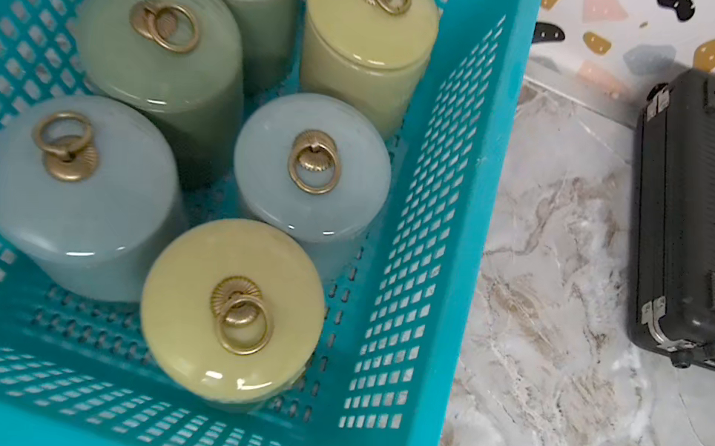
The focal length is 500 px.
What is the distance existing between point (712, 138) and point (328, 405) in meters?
0.326

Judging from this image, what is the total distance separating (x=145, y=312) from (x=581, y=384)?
284mm

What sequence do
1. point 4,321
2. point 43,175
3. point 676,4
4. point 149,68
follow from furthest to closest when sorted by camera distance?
point 676,4
point 4,321
point 149,68
point 43,175

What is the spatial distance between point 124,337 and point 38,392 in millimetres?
87

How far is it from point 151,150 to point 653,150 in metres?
0.358

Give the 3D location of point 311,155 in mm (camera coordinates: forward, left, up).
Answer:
(252, 22, 29)

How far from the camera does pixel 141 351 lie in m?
0.297

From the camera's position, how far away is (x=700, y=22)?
38.8 centimetres

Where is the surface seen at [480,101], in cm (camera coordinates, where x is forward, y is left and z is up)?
(29.7, -7.2, 6.4)

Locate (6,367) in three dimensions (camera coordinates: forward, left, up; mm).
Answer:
(229, 160, -63)

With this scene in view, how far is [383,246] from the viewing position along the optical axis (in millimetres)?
339

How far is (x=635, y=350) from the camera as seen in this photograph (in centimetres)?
35.1

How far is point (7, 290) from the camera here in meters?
0.287

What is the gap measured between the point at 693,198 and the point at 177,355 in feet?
1.112

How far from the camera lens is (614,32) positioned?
0.416m

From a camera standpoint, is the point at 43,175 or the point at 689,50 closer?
the point at 43,175

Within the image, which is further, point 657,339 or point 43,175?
point 657,339

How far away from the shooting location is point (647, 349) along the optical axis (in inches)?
13.60

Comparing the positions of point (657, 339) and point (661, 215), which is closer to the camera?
point (657, 339)

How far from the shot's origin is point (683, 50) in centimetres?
41.0

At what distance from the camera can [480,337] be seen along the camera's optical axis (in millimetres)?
334

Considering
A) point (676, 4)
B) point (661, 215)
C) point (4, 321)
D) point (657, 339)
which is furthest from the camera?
point (676, 4)

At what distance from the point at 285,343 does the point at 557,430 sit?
211 millimetres
